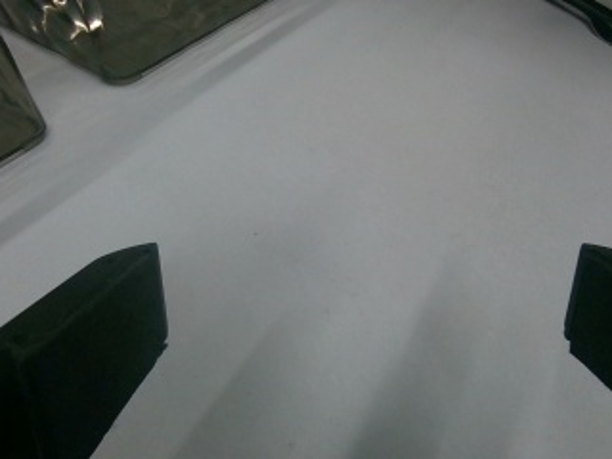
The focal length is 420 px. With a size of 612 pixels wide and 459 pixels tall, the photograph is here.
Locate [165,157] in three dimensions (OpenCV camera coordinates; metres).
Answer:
(-0.058, -0.030, 0.176)

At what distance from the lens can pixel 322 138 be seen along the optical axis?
7.56 inches

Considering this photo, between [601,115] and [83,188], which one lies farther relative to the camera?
[601,115]

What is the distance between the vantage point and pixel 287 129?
0.637 feet

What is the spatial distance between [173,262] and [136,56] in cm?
11.0

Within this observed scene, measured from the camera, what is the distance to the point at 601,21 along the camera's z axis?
28.3cm

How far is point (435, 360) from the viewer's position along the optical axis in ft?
0.436

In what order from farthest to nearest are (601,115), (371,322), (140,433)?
(601,115)
(371,322)
(140,433)

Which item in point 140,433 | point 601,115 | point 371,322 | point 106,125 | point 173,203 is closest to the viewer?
point 140,433

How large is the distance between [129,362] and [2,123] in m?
0.129

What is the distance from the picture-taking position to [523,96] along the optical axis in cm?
23.0

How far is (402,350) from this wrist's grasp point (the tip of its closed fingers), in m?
0.042

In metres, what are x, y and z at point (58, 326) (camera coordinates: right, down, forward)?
(-0.035, 0.014, 0.061)

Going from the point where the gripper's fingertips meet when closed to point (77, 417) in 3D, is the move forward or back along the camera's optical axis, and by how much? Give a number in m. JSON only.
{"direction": "back", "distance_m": 0.047}

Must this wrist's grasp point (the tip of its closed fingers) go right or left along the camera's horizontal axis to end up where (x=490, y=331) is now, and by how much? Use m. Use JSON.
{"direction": "right", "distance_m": 0.049}

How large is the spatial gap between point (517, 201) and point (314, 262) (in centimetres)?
9.8

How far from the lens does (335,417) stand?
0.395 ft

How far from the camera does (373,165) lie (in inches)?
7.29

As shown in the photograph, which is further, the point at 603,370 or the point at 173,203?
the point at 173,203

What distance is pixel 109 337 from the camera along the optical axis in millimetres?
71

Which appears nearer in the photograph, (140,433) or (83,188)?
(140,433)

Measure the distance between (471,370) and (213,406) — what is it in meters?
0.081

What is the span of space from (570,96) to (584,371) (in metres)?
0.173

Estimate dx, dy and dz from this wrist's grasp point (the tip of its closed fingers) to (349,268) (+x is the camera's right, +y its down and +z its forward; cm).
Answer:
(0.0, 0.7, 3.9)

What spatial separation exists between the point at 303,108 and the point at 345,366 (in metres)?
0.127

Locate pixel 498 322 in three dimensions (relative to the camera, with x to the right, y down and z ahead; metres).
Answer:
(0.068, 0.033, 0.143)

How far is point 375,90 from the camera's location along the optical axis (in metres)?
0.219
